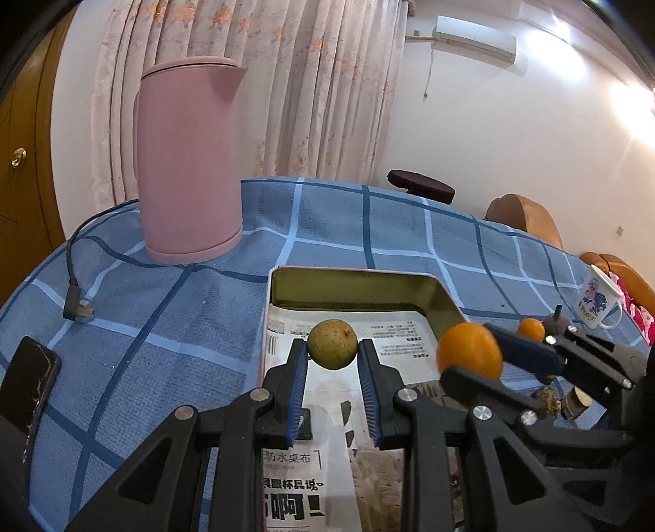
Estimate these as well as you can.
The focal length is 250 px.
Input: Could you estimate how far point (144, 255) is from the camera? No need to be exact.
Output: Maybe 25 centimeters.
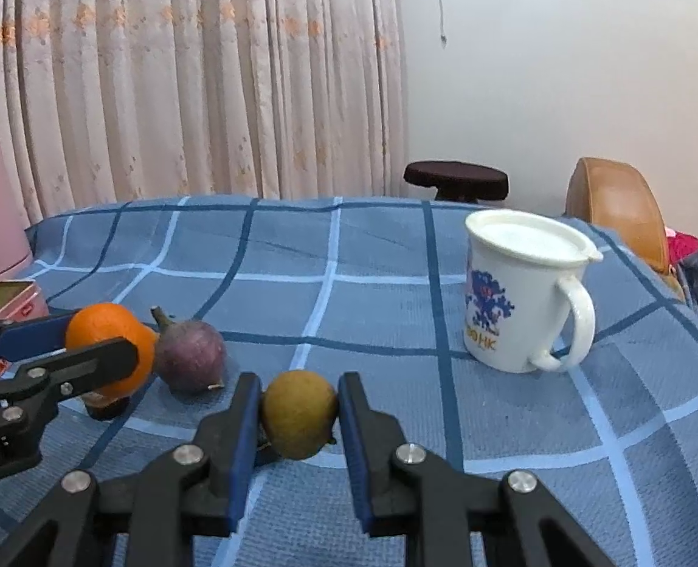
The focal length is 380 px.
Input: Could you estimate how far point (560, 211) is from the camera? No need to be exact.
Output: Maybe 214 centimeters.
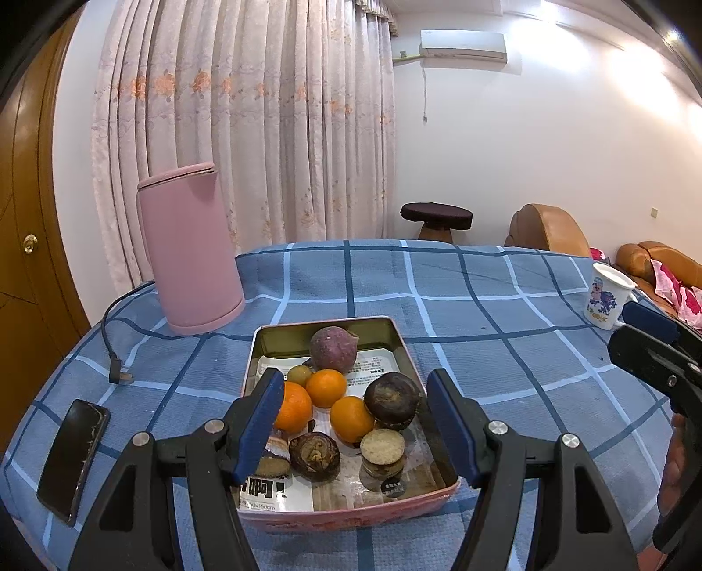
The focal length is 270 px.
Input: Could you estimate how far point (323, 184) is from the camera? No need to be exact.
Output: Maybe 156 centimeters.
